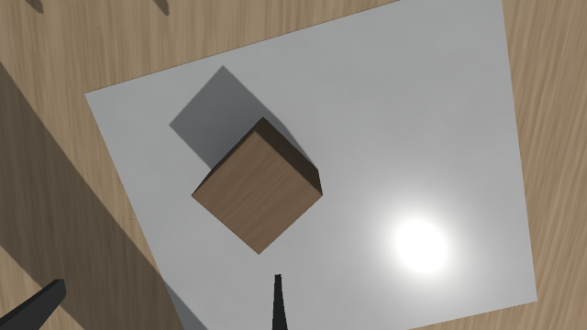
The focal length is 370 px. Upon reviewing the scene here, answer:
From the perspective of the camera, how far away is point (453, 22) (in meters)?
0.262

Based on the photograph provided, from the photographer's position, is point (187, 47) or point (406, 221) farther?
point (406, 221)

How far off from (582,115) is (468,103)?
0.087 m

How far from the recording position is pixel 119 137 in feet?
0.941

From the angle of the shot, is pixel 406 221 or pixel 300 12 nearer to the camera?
pixel 300 12

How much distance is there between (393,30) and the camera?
0.264m

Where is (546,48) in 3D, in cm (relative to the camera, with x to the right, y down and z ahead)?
(18.1, -8.4, 26.7)

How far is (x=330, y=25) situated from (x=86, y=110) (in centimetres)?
19.2

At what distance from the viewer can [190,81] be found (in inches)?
10.82

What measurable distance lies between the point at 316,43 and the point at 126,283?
25.5 centimetres

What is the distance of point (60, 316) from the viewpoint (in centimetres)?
33.2

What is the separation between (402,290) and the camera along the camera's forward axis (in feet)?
1.053

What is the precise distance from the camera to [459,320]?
32.9 centimetres

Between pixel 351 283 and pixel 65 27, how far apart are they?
29.7cm

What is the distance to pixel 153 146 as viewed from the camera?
0.289 metres

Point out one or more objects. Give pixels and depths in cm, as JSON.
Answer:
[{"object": "block", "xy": [260, 186], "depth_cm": 23.4}]

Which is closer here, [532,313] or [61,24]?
[61,24]

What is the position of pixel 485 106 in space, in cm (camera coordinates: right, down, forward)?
(14.3, -4.3, 27.8)
